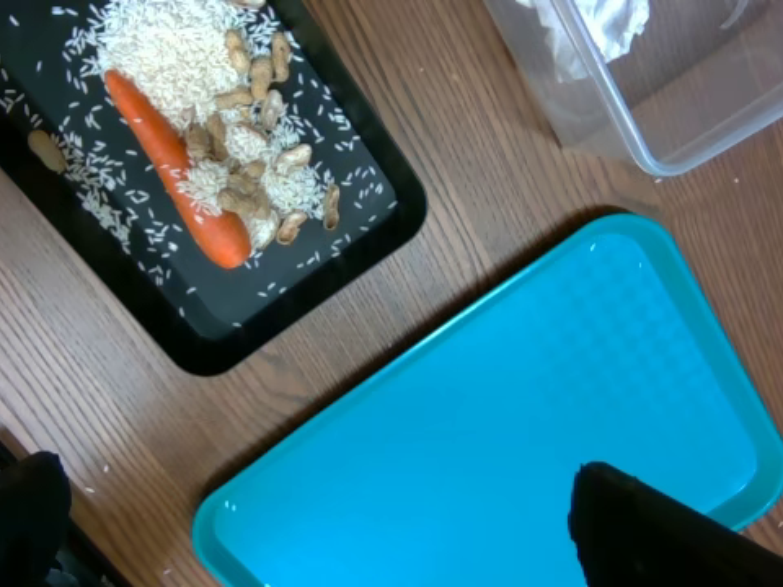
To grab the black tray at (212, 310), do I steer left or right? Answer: From what I can see, left.
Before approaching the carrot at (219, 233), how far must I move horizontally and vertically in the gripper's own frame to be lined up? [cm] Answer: The gripper should go 6.2 cm left and 3.7 cm down.
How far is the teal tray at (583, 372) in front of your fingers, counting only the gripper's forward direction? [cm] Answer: Roughly 26.2 cm.
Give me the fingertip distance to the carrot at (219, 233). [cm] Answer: Close to 24.7 cm.
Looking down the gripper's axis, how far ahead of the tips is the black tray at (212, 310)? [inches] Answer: Around 9.9 in forward.
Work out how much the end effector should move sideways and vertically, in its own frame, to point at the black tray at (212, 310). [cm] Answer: Shift 7.4 cm left and 9.7 cm down.
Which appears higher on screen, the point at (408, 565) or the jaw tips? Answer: In the photo, the jaw tips appear higher than the point at (408, 565).
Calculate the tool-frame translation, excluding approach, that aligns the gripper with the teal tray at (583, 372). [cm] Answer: Shift 19.8 cm right and 15.6 cm down.
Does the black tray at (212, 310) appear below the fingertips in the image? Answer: No.
